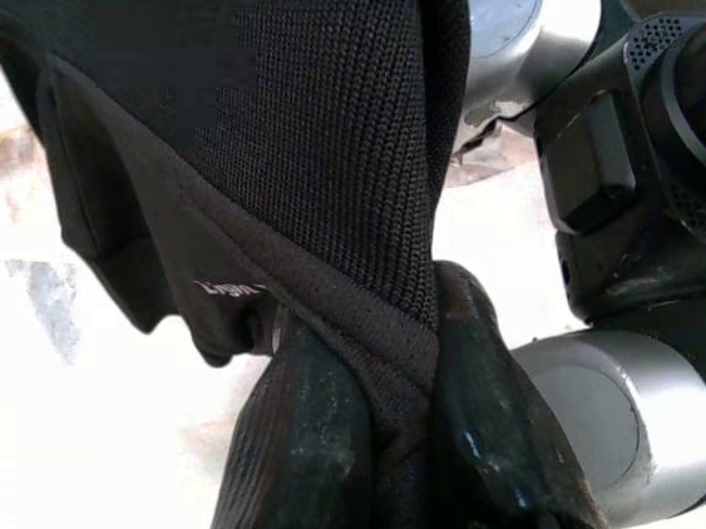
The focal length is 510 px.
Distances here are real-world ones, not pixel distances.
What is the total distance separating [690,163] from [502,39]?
0.434 feet

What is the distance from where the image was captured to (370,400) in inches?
2.51

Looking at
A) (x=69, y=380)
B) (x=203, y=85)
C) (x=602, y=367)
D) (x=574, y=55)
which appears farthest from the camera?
(x=69, y=380)

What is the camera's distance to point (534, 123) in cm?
30.3

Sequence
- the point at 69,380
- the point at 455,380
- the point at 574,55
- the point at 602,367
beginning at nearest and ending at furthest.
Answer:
1. the point at 455,380
2. the point at 602,367
3. the point at 574,55
4. the point at 69,380

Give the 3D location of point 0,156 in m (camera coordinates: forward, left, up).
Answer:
(0.921, 0.653, 0.201)

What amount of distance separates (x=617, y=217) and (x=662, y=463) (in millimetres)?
102

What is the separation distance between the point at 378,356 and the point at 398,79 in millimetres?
37

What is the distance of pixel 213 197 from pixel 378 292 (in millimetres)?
40

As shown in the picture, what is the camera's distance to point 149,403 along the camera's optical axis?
81.7cm

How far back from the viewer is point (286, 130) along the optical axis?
79mm

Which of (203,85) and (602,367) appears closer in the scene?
(203,85)

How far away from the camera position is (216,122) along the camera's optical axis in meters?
0.092

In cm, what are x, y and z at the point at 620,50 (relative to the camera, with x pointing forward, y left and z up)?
(21.9, -11.4, 9.1)

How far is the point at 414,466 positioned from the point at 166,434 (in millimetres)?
839

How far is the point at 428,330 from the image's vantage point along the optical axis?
6.7 centimetres

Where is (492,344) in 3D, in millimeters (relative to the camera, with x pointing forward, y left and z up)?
(67, -18, -10)

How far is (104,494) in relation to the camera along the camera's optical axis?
763mm

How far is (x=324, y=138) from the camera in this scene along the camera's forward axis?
0.074 m

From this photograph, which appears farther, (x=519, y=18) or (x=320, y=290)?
(x=519, y=18)

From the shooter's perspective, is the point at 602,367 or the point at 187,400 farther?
the point at 187,400

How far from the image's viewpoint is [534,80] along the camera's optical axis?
289 millimetres
